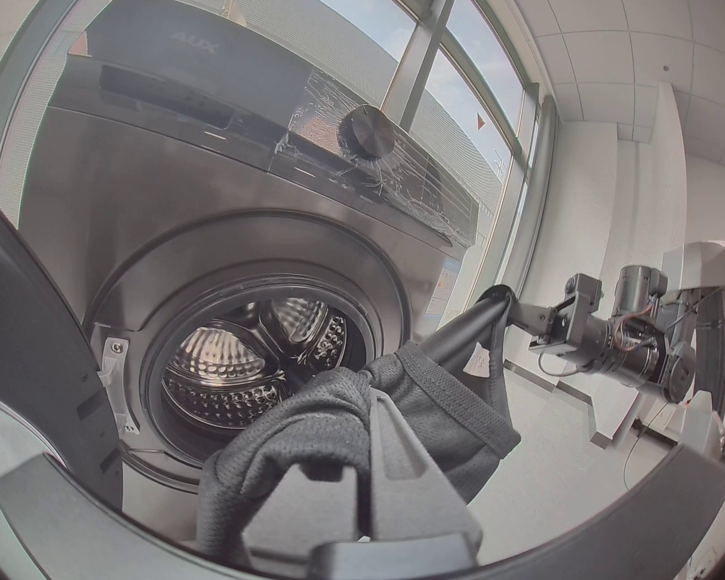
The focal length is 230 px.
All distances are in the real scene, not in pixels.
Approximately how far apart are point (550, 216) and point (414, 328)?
237.3cm

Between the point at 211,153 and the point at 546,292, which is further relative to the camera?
the point at 546,292

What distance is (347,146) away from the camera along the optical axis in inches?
7.93

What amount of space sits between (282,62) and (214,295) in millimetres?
225

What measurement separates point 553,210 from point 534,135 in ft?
2.541

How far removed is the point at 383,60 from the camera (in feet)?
2.587

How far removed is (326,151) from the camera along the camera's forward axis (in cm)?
19.2

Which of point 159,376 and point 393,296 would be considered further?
point 393,296

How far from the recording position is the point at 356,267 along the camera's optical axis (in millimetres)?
284

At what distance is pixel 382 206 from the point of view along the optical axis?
0.258 meters

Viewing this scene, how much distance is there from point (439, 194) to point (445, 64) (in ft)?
4.560

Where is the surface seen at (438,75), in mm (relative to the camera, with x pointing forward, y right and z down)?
(943, 438, -1201)

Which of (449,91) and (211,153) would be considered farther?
(449,91)

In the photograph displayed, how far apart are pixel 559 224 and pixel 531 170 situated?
0.583 metres

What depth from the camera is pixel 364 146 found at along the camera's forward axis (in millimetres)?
200

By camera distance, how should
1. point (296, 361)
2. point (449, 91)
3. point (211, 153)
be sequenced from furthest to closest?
point (449, 91)
point (296, 361)
point (211, 153)

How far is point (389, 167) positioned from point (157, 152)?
0.228 metres

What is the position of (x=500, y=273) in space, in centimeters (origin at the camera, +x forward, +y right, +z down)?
(192.8, 126.4, -13.7)

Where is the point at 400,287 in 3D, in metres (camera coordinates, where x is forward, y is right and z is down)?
(0.336, 0.056, -0.003)

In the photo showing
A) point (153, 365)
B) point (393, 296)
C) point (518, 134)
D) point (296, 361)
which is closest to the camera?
point (153, 365)

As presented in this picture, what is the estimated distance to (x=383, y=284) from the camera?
320mm

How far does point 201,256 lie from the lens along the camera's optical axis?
176mm

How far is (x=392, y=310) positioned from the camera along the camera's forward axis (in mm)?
352
